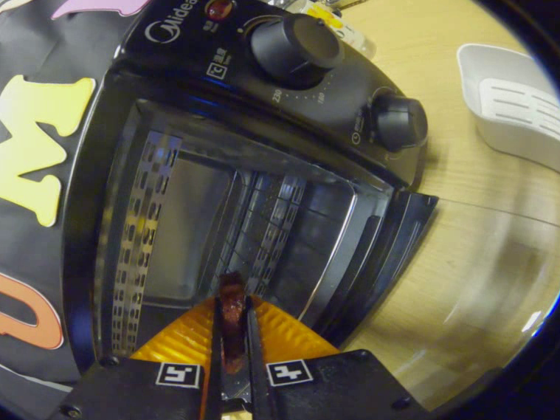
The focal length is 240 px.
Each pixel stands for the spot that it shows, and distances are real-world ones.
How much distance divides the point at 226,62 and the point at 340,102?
0.051 metres

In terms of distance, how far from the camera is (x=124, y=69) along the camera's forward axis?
0.048 m

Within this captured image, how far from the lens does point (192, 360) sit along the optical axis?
6.6cm

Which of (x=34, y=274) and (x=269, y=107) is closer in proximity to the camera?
(x=269, y=107)

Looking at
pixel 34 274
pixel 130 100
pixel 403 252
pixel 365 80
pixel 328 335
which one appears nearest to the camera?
pixel 130 100

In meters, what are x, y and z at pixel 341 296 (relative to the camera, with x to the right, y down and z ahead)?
(0.048, 0.070, 0.160)

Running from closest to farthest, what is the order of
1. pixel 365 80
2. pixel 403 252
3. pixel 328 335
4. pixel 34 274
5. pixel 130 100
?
pixel 130 100 → pixel 365 80 → pixel 403 252 → pixel 328 335 → pixel 34 274

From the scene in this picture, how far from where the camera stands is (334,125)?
8.9 centimetres

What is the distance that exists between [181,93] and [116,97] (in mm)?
22

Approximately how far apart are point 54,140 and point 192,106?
497mm

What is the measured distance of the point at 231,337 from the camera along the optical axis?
10.3cm

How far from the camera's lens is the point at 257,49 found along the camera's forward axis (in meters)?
0.062

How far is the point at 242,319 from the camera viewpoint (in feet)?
0.366

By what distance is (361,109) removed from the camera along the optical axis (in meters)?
0.096

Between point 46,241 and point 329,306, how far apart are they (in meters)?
0.545

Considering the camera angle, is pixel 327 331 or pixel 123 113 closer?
pixel 123 113

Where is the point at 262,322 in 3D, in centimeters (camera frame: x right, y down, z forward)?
(-0.6, 6.3, 10.6)

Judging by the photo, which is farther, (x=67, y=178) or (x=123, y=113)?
(x=67, y=178)

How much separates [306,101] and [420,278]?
14.9 centimetres

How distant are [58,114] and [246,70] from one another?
0.519m

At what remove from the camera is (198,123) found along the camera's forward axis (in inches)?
3.07

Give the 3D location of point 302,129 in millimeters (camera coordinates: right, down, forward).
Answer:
(9, -34, 84)

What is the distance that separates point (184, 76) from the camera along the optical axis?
55 millimetres
